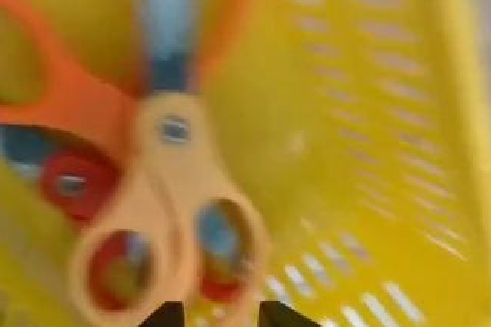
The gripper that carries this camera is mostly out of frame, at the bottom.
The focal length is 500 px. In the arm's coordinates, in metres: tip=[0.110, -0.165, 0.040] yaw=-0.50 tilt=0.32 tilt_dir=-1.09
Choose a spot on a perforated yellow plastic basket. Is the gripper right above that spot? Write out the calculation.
Perforated yellow plastic basket: at (347, 97)
Where the gripper would land: (184, 243)
Offset right in the picture ≈ 0.044 m
Offset up in the picture ≈ 0.039 m
Picture right, in the arm's axes = (cos(yaw), sin(yaw)) = (cos(-0.50), sin(-0.50)) = (0.878, -0.479)
Picture up, in the arm's axes = (-sin(yaw), cos(yaw)) = (0.479, 0.878)
Move = offset right × picture right + offset up × picture up = 0.044 × (0.878, -0.479) + 0.039 × (0.479, 0.878) = (0.057, 0.013) m
Target = tip + move = (0.110, -0.165) + (0.057, 0.013) = (0.167, -0.152) m
Length of the move = √(0.057² + 0.013²) = 0.058 m
Lined up (within 0.02 m)? 0.058 ≥ 0.02, so no
